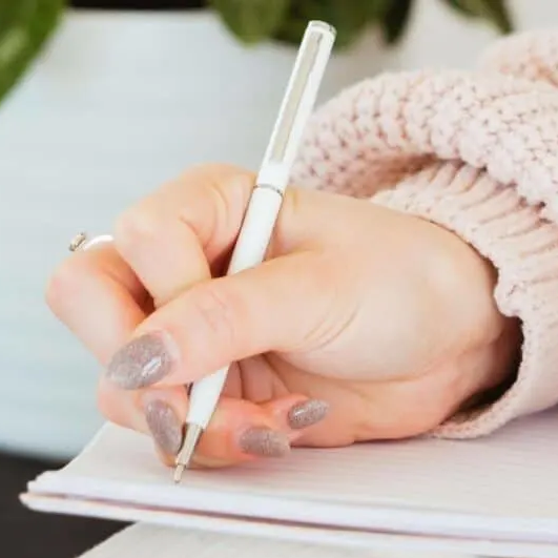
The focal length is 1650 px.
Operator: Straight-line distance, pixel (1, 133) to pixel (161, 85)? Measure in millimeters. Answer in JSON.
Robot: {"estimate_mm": 61}
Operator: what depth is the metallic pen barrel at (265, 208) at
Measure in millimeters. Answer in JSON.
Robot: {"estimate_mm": 417}
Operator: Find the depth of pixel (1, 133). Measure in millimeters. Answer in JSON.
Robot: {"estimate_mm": 602}
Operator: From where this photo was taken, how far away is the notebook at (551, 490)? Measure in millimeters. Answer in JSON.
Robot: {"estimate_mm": 416}
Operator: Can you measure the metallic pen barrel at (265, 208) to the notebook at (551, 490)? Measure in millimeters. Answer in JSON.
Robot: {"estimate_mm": 101}
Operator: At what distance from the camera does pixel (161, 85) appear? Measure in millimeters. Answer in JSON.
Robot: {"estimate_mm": 603}
